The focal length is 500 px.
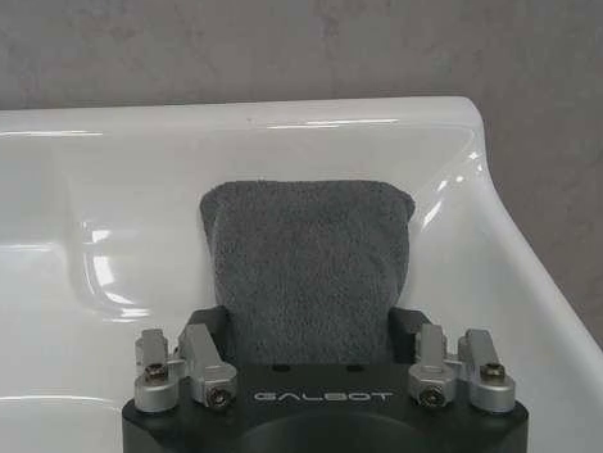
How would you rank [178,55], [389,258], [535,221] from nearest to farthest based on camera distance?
[389,258], [178,55], [535,221]

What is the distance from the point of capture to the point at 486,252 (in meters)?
0.242

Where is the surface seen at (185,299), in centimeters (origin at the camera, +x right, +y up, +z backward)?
(-5.8, -3.6, -24.9)

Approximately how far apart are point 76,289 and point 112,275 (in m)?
0.021

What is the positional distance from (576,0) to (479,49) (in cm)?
5.6

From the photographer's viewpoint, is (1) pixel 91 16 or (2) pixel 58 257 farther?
(2) pixel 58 257

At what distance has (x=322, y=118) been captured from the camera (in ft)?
0.893

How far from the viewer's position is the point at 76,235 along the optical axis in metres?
0.261

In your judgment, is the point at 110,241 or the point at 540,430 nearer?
the point at 540,430

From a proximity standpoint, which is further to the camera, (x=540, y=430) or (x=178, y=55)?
(x=178, y=55)

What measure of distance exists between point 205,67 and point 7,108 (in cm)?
10.7

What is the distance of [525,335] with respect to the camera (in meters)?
0.212

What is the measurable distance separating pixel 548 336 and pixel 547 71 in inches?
6.75

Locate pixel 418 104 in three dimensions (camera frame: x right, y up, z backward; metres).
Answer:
(0.066, 0.069, -0.282)

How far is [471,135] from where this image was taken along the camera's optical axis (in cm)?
27.2

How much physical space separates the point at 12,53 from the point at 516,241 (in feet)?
0.851

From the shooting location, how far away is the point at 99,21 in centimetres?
23.4

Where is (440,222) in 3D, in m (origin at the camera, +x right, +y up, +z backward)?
(0.071, 0.002, -0.260)

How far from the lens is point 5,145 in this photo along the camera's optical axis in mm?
241

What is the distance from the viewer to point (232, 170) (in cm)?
26.1

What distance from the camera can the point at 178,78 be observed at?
261 millimetres

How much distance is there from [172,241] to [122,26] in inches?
4.32

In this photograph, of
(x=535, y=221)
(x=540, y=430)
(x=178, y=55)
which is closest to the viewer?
(x=540, y=430)
